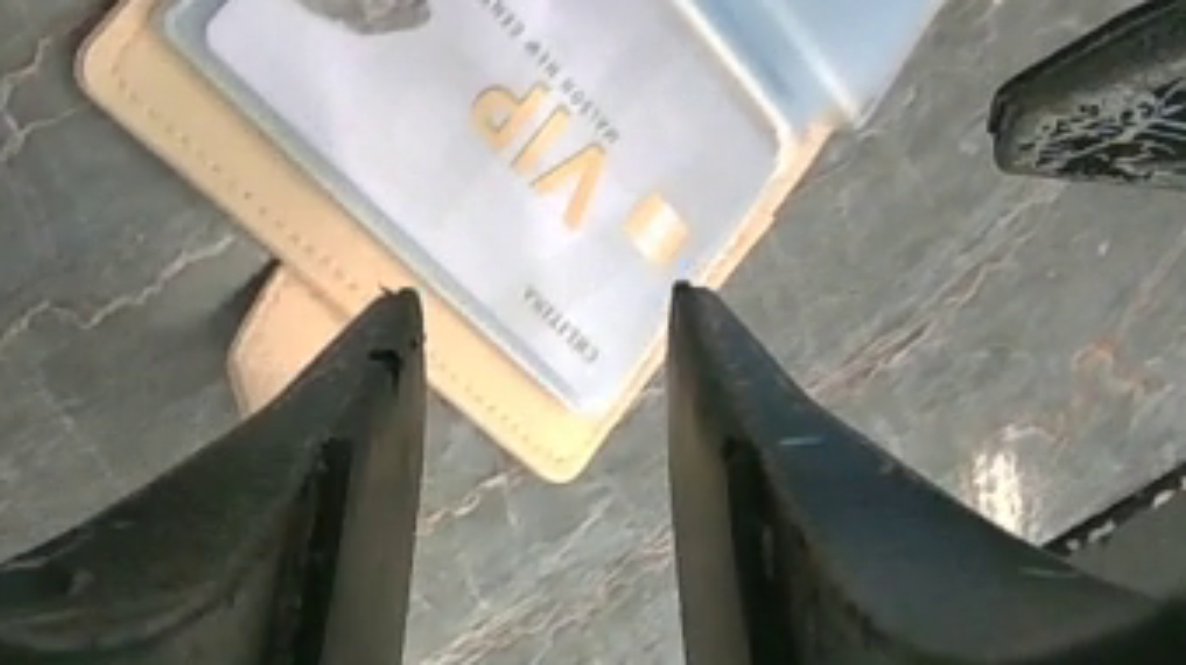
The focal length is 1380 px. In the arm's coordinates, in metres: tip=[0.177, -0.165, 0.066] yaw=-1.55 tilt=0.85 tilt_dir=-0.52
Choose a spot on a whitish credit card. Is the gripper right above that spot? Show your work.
Whitish credit card: at (456, 33)
Going straight down, the gripper lands at: (358, 241)
Offset right in the picture ≈ 0.016 m
Offset up in the picture ≈ 0.029 m
Picture right, in the arm's axes = (cos(yaw), sin(yaw)) = (cos(-1.55), sin(-1.55)) = (0.021, -1.000)
Picture up, in the arm's axes = (-sin(yaw), cos(yaw)) = (1.000, 0.021)
Move = offset right × picture right + offset up × picture up = 0.016 × (0.021, -1.000) + 0.029 × (1.000, 0.021) = (0.029, -0.015) m
Goal = tip + move = (0.177, -0.165) + (0.029, -0.015) = (0.206, -0.180) m
Length of the move = √(0.029² + (-0.015)²) = 0.033 m
Lined up (within 0.02 m)? 0.033 ≥ 0.02, so no
